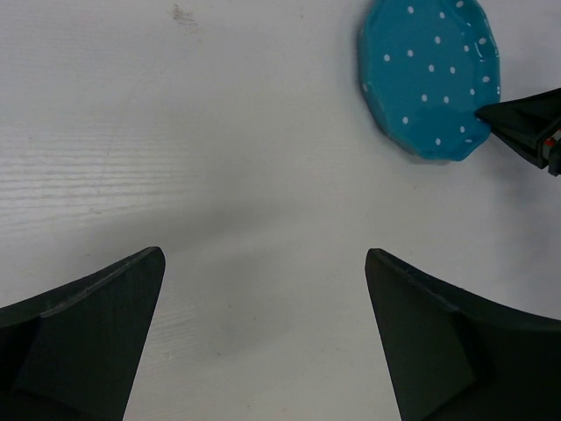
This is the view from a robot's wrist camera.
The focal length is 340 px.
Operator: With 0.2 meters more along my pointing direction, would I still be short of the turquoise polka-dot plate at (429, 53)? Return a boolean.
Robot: True
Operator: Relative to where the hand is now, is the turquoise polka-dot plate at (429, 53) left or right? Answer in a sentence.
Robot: In the photo, the turquoise polka-dot plate at (429, 53) is found to the right of the gripper.
